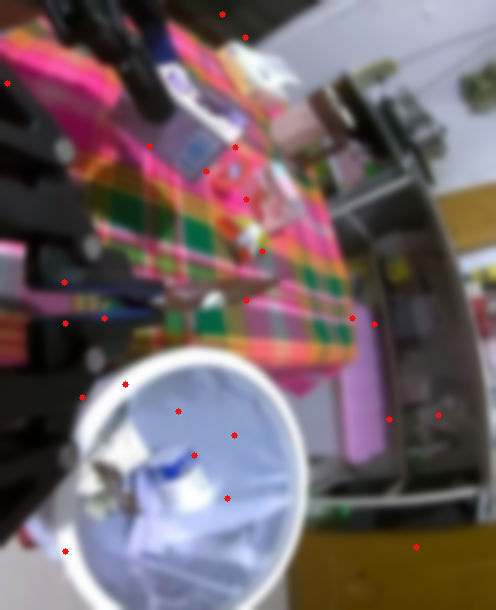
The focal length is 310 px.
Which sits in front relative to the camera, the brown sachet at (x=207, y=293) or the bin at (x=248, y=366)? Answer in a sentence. Pretty sure it's the brown sachet.
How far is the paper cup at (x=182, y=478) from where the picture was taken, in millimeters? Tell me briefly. Close to 263 mm.
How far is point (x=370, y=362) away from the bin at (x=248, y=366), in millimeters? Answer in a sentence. The distance is about 909 mm.
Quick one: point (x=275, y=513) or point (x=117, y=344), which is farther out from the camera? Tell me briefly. Probably point (x=275, y=513).
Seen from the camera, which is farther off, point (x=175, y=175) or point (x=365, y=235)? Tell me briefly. Probably point (x=365, y=235).
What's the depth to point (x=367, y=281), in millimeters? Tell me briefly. Roughly 1332 mm.
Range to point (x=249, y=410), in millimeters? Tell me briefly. Depth: 291 mm.
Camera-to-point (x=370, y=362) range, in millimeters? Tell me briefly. 1044 mm.
